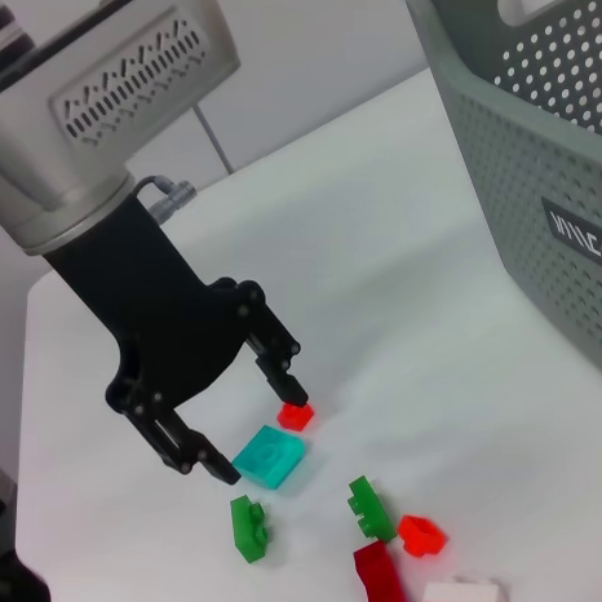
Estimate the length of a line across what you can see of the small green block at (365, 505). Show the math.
Actual span: about 3.3 cm
Edges: (354, 482), (384, 542)
Span in the image = sqrt((384 - 354)^2 + (542 - 482)^2) = 67 px
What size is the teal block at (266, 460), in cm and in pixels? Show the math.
Actual span: about 3.2 cm
Edges: (250, 480), (288, 434)
Span in the image = sqrt((288 - 250)^2 + (480 - 434)^2) = 60 px
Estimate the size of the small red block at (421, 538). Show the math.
Actual span: about 2.1 cm
Edges: (401, 521), (437, 552)
Span in the image = sqrt((437 - 401)^2 + (552 - 521)^2) = 48 px
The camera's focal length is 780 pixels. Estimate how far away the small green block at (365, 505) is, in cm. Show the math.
Depth = focal length * actual span / span in the image = 780 * 3.3 / 67 = 38.4 cm
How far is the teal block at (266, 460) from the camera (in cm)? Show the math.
Depth = focal length * actual span / span in the image = 780 * 3.2 / 60 = 41.6 cm
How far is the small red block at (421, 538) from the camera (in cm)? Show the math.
Depth = focal length * actual span / span in the image = 780 * 2.1 / 48 = 34.1 cm
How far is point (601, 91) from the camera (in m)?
0.483
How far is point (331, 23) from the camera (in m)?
0.776
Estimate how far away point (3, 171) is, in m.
0.277
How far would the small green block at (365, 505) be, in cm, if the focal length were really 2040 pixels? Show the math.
Depth = focal length * actual span / span in the image = 2040 * 3.3 / 67 = 100.5 cm
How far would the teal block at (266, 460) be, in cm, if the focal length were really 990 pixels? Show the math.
Depth = focal length * actual span / span in the image = 990 * 3.2 / 60 = 52.8 cm
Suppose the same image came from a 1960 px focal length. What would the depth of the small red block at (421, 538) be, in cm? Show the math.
Depth = focal length * actual span / span in the image = 1960 * 2.1 / 48 = 85.8 cm
